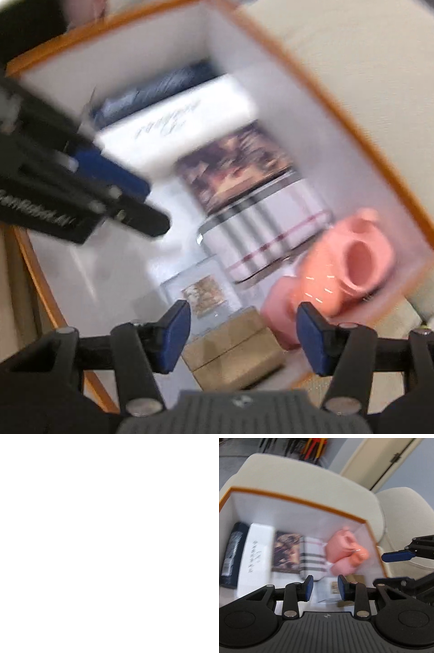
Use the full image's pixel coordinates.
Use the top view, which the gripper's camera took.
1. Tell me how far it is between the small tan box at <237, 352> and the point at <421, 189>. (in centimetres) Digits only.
20.7
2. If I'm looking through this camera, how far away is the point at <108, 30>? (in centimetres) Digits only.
25.6
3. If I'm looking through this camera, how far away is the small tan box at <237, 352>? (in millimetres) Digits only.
211
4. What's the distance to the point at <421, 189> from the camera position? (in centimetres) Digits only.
25.9
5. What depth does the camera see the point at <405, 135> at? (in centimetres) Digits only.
26.7
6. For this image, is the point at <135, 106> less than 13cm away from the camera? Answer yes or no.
no
